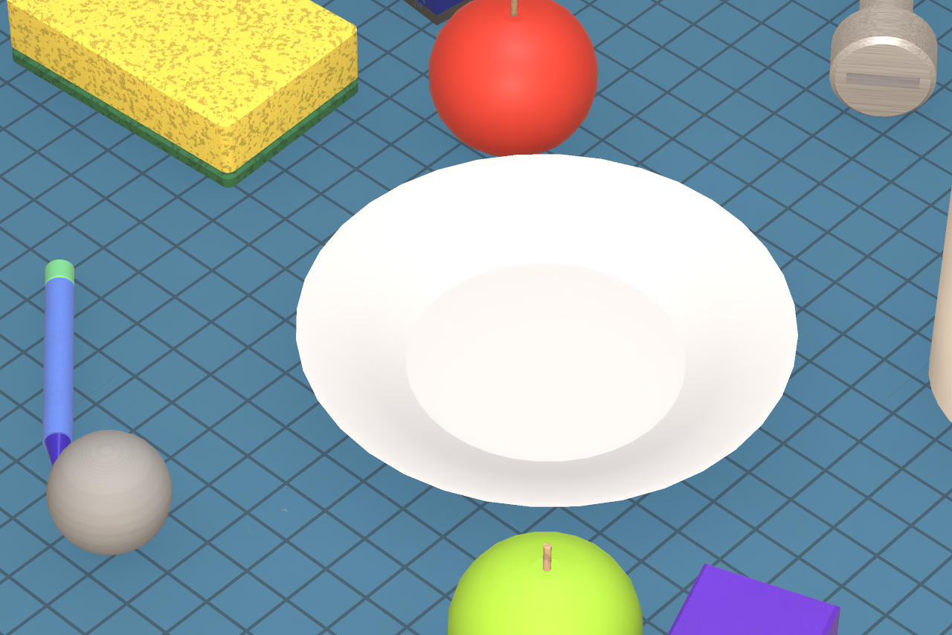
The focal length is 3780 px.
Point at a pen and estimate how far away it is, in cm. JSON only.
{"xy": [58, 358], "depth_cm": 125.5}
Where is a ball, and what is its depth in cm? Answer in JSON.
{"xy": [109, 492], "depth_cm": 117.8}
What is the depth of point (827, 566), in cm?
120.5
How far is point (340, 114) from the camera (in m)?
1.36
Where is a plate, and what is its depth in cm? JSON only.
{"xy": [547, 330], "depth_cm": 127.4}
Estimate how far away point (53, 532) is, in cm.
121.3
